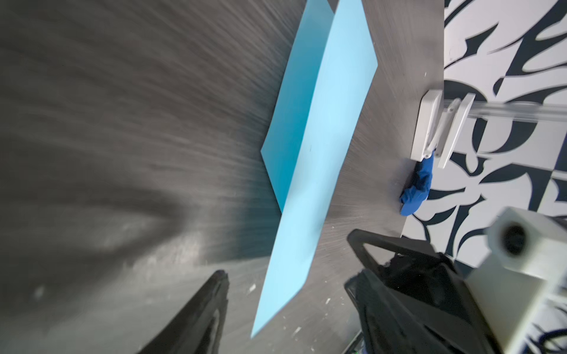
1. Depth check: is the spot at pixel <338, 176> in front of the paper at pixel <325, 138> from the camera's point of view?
No
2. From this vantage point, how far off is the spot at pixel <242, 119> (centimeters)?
Its depth is about 11.2 centimeters.
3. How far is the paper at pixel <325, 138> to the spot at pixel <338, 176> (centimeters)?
Roughly 5.8 centimeters.
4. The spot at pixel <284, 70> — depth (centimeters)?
The spot at pixel <284, 70> sits about 12.5 centimeters away.
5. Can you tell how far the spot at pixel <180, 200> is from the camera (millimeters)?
The camera is 97 millimeters from the spot at pixel <180, 200>.
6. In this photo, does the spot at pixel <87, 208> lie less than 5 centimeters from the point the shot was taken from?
No
